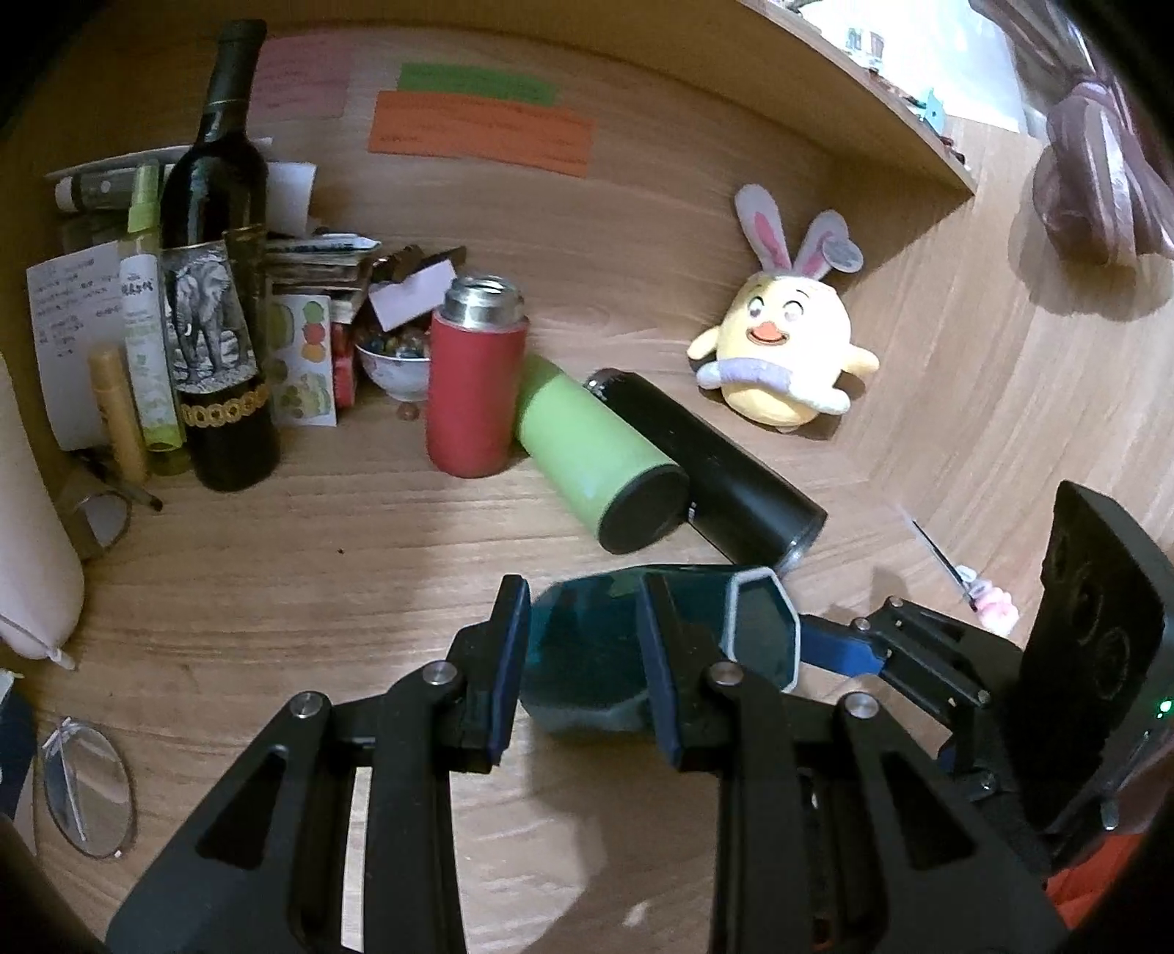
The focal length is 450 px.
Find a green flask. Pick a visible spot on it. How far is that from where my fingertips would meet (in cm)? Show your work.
Where the fingertips would meet: at (586, 593), depth ~ 13.1 cm
Green flask: at (599, 459), depth ~ 25.8 cm
Ahead = object depth - fingertip depth = 25.8 - 13.1 = 12.7 cm
Right of the fingertips ~ 0.7 cm
Down from the fingertips ~ -4.4 cm
Straight-line distance = sqrt(ahead**2 + right**2 + down**2) = sqrt(12.7**2 + 0.7**2 + (-4.4)**2) = 13.5 cm
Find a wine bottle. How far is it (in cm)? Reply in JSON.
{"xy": [221, 294], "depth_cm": 16.7}
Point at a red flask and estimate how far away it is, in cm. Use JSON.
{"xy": [478, 382], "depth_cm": 26.3}
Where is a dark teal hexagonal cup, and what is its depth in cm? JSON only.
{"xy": [588, 661], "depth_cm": 13.0}
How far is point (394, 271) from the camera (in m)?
0.30
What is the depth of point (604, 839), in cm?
13.6
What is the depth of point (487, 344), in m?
0.25
